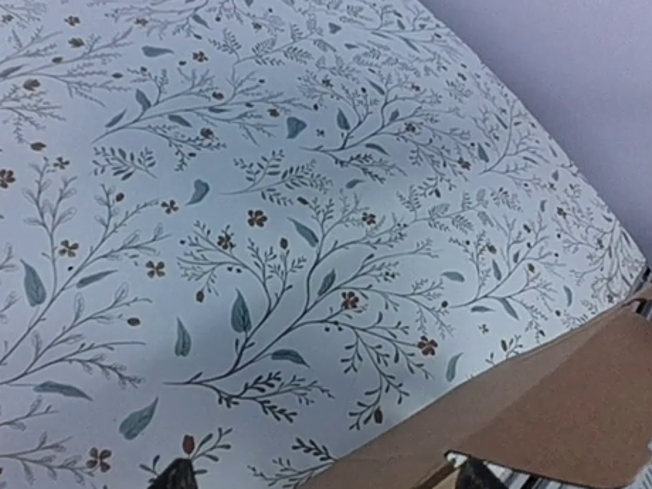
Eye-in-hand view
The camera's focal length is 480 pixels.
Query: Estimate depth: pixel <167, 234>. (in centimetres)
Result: 33.4
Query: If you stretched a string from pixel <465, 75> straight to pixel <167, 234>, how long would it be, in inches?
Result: 20.9
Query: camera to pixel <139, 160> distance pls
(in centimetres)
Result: 35.6
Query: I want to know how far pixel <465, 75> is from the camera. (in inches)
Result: 26.6
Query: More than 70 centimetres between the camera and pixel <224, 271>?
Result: no
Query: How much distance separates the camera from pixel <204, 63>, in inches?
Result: 17.7
